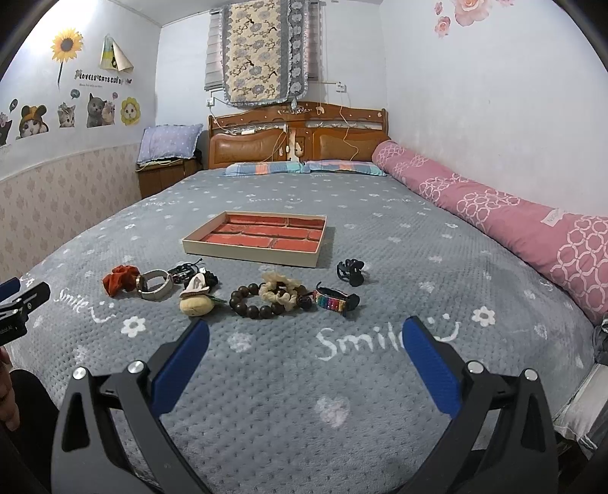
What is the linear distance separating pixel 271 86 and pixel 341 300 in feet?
7.41

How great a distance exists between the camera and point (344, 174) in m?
1.72

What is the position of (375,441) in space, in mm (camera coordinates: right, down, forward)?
(69, 188, 163)

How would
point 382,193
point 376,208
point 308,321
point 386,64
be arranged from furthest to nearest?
point 386,64
point 382,193
point 376,208
point 308,321

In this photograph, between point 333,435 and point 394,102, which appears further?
point 394,102

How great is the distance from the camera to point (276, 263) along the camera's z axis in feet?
1.60

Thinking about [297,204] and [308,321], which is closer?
[308,321]

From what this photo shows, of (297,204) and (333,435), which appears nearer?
(333,435)

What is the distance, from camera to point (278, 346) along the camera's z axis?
0.928ft

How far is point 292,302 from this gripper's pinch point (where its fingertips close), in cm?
22.8

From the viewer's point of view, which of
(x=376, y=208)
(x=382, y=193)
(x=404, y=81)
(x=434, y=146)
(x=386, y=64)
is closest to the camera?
(x=376, y=208)

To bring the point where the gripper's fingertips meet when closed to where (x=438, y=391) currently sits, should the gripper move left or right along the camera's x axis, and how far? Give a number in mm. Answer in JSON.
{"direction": "right", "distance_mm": 51}

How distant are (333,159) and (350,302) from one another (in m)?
1.91

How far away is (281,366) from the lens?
25.4 cm

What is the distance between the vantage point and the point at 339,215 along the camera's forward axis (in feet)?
2.56

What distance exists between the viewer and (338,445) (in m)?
0.16

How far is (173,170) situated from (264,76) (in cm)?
126.1

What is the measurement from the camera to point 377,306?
34.9 centimetres

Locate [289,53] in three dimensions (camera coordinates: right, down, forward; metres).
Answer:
(-0.147, -1.904, 1.670)

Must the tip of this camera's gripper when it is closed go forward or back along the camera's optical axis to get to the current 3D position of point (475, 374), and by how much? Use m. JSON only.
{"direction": "back", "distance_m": 0.072}

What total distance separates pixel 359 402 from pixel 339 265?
10.32 inches

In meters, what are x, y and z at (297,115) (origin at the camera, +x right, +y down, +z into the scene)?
(-0.065, -1.292, 1.999)

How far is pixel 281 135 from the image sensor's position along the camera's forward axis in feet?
6.58

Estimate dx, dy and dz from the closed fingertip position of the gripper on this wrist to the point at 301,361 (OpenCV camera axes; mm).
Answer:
(-5, 100, 133)

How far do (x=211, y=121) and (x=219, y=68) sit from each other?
0.61 meters

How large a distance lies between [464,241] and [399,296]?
393 mm

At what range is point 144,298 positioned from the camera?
355 mm
